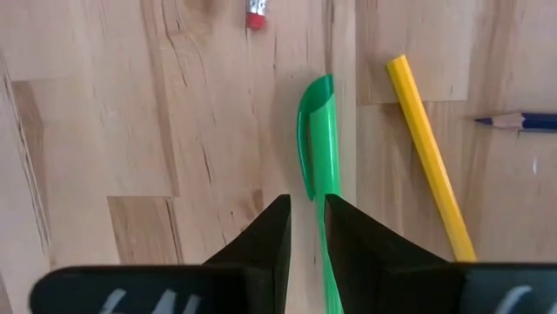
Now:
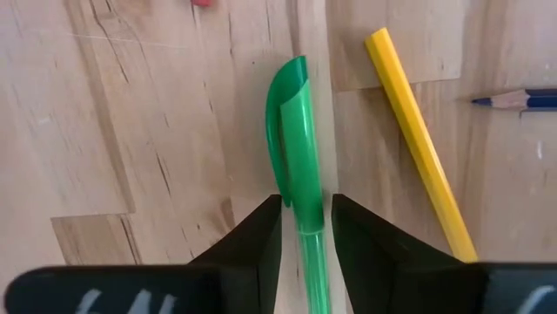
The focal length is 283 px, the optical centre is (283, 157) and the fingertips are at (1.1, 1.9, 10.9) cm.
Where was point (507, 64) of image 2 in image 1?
[507, 90]
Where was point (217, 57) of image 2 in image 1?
[262, 70]
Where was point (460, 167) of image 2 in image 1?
[464, 175]
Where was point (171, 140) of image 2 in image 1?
[216, 137]
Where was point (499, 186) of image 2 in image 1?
[498, 194]
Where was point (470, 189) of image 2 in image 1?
[472, 195]
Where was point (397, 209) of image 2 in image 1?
[406, 209]
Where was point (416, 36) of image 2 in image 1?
[430, 63]
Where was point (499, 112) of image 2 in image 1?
[499, 130]
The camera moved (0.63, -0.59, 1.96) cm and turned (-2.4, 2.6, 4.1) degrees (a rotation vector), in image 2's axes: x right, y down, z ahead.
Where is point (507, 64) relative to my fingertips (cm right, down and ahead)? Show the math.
Same point in image 1: (507, 90)
Lens distortion: small
With the camera's turn undone = (507, 90) rotated by (2.4, -2.6, -4.1) degrees = (484, 65)
Shift in x = 484 − 507 = -23 px
Pixels from centre = 484 − 283 = 201 px
Depth = (focal length × move right − pixels from centre × move ahead) ÷ shift = (283 × 0.63 − 201 × 1.96) ÷ (-23) = (178.29 − 393.96) ÷ (-23) = -215.67 ÷ (-23) = 9.4 cm
Right of the camera = (x − centre x) × depth ÷ focal length = (507 − 283) × 9.4 ÷ 283 = 7.4 cm
Down from the camera = (y − centre y) × depth ÷ focal length = (64 − 157) × 9.4 ÷ 283 = -3.1 cm
From the fingertips = (right, down, depth) − fingertips = (7.4, -3.1, 9.4) − (1.1, 1.9, 10.9) = (6.3, -5.0, -1.5) cm
Between the fingers? no
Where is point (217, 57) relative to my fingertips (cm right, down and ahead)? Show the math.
Same point in image 1: (262, 70)
Lens distortion: small
With the camera's turn undone = (262, 70) rotated by (2.4, -2.6, -4.1) degrees = (242, 59)
Shift in x = 242 − 217 = 25 px
Pixels from centre = 242 − 283 = -41 px
Depth = (focal length × move right − pixels from centre × move ahead) ÷ shift = (283 × 0.63 − (-41) × 1.96) ÷ 25 = (178.29 − (-80.36)) ÷ 25 = 258.65 ÷ 25 = 10.3 cm
Right of the camera = (x − centre x) × depth ÷ focal length = (217 − 283) × 10.3 ÷ 283 = -2.4 cm
Down from the camera = (y − centre y) × depth ÷ focal length = (57 − 157) × 10.3 ÷ 283 = -3.6 cm
From the fingertips = (right, down, depth) − fingertips = (-2.4, -3.6, 10.3) − (1.1, 1.9, 10.9) = (-3.5, -5.5, -0.6) cm
Between the fingers? no
